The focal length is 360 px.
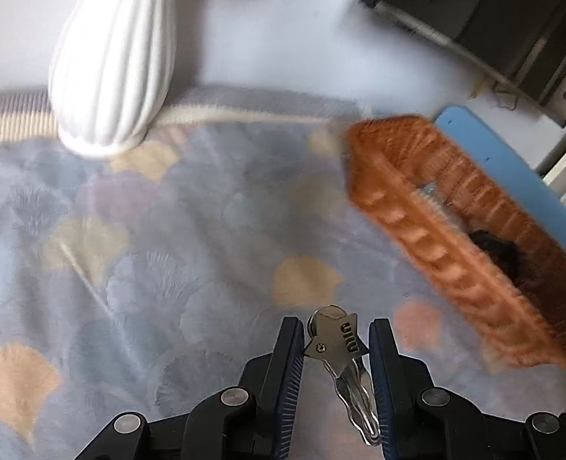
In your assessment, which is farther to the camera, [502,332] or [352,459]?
[502,332]

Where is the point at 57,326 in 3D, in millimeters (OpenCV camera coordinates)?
(-118, 48, 155)

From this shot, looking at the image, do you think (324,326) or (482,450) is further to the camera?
(324,326)

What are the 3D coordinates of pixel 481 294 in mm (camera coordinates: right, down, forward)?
(156, 52, 252)

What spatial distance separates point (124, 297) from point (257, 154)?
17.7 centimetres

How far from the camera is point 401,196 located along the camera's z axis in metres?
0.260

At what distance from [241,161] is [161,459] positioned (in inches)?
9.95

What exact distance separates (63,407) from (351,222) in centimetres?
25.7

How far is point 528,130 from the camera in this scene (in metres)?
0.982

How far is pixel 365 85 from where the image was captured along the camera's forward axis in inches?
18.63

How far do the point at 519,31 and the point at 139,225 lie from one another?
1.604 ft

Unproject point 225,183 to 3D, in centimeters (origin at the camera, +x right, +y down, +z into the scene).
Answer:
(-4.5, -3.6, 27.5)

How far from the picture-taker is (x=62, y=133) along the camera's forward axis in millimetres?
225

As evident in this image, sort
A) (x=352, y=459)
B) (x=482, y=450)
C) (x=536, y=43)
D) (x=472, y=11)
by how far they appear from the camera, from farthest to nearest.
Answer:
(x=536, y=43), (x=472, y=11), (x=352, y=459), (x=482, y=450)

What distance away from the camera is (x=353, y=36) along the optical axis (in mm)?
392

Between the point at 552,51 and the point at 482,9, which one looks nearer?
the point at 482,9

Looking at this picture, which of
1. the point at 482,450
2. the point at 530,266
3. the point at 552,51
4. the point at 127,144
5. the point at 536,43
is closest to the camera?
the point at 482,450

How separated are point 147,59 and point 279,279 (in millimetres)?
165

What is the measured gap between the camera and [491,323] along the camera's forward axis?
25.8 cm

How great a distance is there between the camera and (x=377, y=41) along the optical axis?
41.3 centimetres

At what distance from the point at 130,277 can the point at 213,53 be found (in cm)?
24.4

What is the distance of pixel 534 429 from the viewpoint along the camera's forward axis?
0.056 m

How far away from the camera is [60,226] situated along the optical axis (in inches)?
7.53
